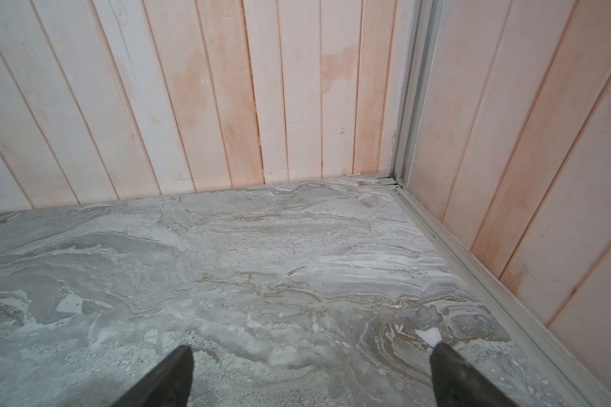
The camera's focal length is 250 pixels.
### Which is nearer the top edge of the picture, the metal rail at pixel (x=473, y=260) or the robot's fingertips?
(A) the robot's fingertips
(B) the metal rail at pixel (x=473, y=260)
(B) the metal rail at pixel (x=473, y=260)

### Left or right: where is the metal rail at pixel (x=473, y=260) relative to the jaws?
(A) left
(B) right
(B) right

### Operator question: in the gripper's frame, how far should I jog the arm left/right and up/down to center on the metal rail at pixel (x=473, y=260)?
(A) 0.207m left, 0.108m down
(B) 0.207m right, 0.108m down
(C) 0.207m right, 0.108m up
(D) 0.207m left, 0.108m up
(B) 0.207m right, 0.108m down

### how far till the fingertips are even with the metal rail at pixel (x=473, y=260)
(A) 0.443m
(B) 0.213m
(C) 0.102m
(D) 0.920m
(B) 0.213m

